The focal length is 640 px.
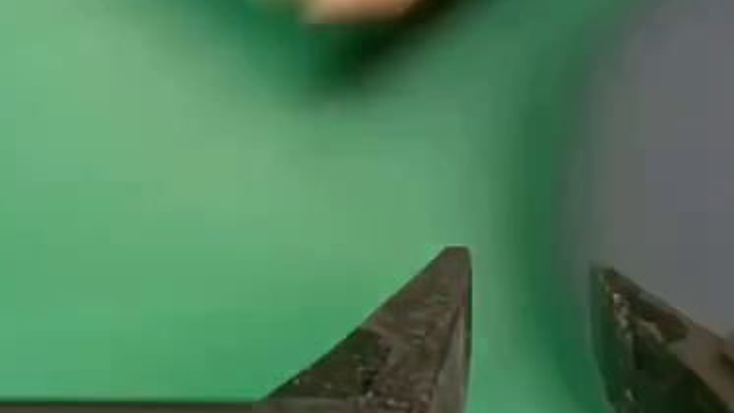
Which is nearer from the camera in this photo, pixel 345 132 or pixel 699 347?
pixel 699 347

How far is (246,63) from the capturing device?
0.168m

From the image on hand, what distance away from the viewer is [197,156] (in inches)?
6.46

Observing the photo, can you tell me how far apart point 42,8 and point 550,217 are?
0.139m

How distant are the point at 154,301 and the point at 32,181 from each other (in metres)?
0.040

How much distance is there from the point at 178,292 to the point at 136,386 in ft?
0.073

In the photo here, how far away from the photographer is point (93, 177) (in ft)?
0.531

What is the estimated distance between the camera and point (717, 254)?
0.161 m

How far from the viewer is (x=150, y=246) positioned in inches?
6.30

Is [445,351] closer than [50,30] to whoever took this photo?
Yes

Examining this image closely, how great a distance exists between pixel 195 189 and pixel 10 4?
0.066 metres

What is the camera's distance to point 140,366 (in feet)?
0.511

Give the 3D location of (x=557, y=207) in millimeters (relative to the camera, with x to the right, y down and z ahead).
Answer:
(50, 0, 163)

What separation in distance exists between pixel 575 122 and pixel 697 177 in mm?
37

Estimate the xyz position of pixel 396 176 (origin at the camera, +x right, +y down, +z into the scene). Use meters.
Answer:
(0.008, -0.008, 0.165)

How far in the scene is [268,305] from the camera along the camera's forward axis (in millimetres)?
159

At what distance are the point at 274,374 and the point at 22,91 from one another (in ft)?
0.300

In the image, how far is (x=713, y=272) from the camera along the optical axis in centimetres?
16.0

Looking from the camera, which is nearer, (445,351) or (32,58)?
(445,351)

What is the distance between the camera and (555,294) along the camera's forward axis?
16.0 cm

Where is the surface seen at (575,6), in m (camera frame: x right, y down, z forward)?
(0.059, -0.057, 0.171)
